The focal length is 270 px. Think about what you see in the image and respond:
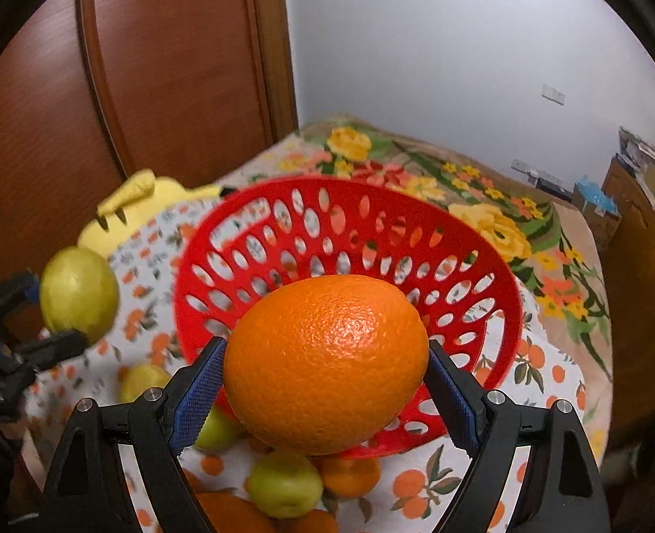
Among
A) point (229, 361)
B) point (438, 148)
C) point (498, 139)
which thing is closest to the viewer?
point (229, 361)

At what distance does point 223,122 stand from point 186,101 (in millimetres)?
208

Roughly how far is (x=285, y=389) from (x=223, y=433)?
0.426ft

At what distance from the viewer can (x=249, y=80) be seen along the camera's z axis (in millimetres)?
924

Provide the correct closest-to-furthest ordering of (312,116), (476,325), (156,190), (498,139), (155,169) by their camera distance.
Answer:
(476,325) < (156,190) < (155,169) < (498,139) < (312,116)

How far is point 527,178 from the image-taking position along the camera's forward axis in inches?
58.61

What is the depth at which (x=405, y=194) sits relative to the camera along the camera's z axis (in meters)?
0.238

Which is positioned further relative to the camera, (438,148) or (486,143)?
(486,143)

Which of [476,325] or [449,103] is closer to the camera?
[476,325]

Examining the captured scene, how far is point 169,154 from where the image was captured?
77.2cm

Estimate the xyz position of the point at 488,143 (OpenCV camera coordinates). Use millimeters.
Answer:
(1152, -874, 1517)

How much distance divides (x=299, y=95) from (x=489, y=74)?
5.020 feet

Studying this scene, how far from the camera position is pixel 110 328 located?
0.392ft

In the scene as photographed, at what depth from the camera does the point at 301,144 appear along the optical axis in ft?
3.529

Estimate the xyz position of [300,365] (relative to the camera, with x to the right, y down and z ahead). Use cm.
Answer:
(-0.8, 2.9, 7.5)

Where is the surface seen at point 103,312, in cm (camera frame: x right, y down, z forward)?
(-12.7, 2.6, 11.1)

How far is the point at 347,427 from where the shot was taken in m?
0.073

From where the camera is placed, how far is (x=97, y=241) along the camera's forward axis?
481mm

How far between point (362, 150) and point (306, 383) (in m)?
1.141

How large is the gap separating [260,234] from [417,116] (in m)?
1.913

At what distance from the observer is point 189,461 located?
0.161 meters

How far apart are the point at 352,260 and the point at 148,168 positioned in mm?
836

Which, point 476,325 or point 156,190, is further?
point 156,190
